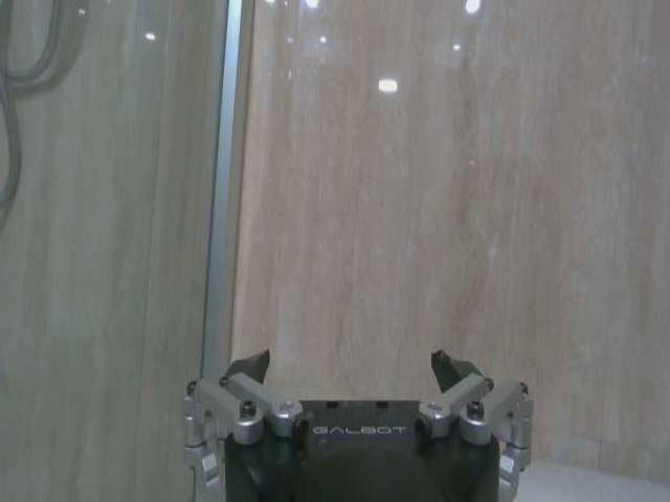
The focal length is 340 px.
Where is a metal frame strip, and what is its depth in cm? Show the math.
Position in the image: (221, 210)
Opposite edges: (213, 188), (239, 190)
Size in the image = sqrt((239 - 213)**2 + (190 - 188)**2) = 26 px
Real size ~ 3.9 cm
Depth = focal length * real size / size in the image = 340 * 3.9 / 26 = 51.0 cm
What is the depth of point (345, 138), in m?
0.527
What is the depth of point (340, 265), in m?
0.521
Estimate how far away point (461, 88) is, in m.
0.502
